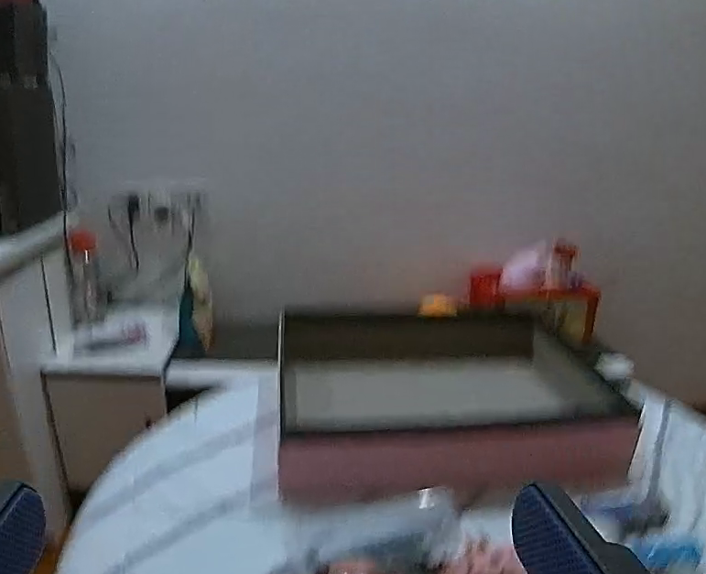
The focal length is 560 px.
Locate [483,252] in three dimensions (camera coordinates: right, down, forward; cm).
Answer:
(37.8, -10.2, 159.6)

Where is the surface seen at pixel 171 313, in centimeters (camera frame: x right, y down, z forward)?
(-49.3, 7.0, 148.3)

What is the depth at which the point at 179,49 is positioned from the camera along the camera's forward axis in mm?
1350

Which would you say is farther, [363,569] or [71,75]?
[71,75]

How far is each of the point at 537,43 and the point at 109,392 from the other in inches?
57.38

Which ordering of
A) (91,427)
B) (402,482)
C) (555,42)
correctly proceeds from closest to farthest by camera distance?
(402,482) < (91,427) < (555,42)

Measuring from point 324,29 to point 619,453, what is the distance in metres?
1.300

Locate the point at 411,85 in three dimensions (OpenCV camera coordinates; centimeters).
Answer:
(16.7, -53.9, 144.7)

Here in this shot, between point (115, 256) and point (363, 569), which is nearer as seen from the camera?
point (363, 569)

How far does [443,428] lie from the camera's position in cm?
36.8

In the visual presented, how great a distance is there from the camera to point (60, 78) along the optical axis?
1326 mm

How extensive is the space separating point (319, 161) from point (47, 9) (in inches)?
35.04

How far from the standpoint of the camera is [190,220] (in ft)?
4.802

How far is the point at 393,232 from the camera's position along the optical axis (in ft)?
5.093

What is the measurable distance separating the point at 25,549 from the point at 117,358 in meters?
1.226

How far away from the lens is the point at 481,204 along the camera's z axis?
155.8 centimetres

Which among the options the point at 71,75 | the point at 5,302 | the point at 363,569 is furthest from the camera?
the point at 71,75

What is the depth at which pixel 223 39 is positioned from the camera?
1358mm

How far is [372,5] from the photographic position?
4.511ft

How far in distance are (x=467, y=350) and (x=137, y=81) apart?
3.934ft

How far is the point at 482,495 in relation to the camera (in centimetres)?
37.5

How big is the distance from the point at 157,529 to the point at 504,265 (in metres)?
1.431
